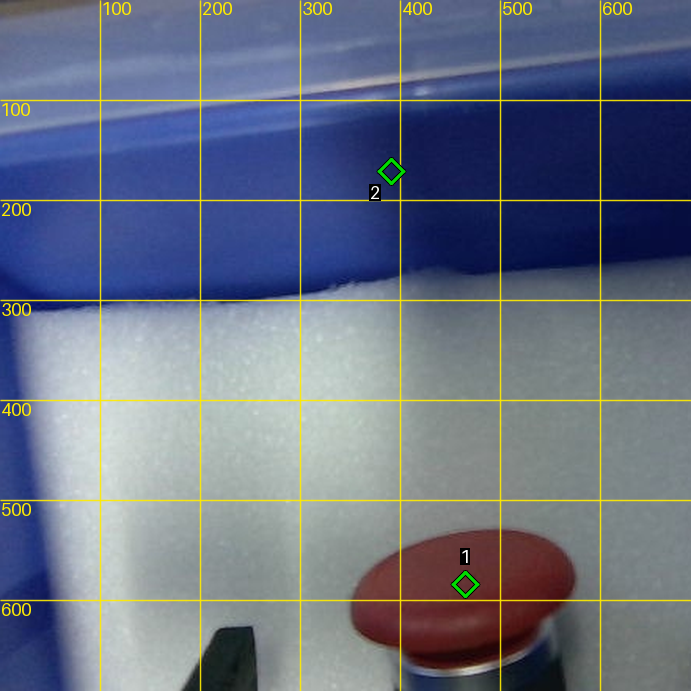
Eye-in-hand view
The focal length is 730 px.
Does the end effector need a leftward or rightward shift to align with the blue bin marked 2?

left

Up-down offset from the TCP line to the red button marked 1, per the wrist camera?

up: 3.0 centimetres

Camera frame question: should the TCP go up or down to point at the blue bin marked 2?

up

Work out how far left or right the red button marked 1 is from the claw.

left: 0.6 centimetres

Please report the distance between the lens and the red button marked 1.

approximately 11.6 centimetres

